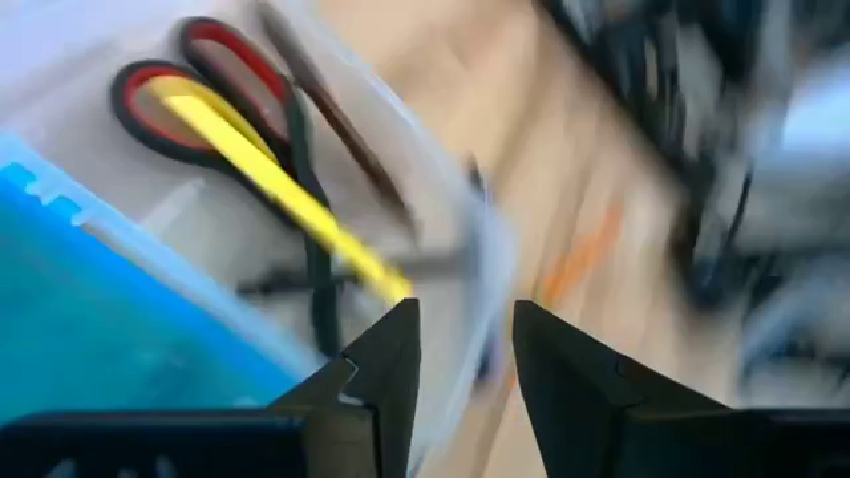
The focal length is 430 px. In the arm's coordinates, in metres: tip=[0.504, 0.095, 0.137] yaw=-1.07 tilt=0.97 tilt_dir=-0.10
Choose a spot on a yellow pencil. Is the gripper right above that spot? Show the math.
Yellow pencil: at (287, 199)
Spot straight below the gripper: (286, 366)
Offset right in the picture ≈ -0.022 m
Offset up in the picture ≈ 0.062 m
Picture right, in the arm's axes = (cos(yaw), sin(yaw)) = (cos(-1.07), sin(-1.07)) = (0.480, -0.877)
Picture up, in the arm's axes = (-sin(yaw), cos(yaw)) = (0.877, 0.480)
Move = offset right · picture right + offset up · picture up = -0.022 · (0.480, -0.877) + 0.062 · (0.877, 0.480) = (0.044, 0.049) m
New position = tip + move = (0.504, 0.095) + (0.044, 0.049) = (0.548, 0.144) m
Distance to move = √(0.044² + 0.049²) = 0.066 m
Lined up (within 0.02 m)? 0.066 ≥ 0.02, so no
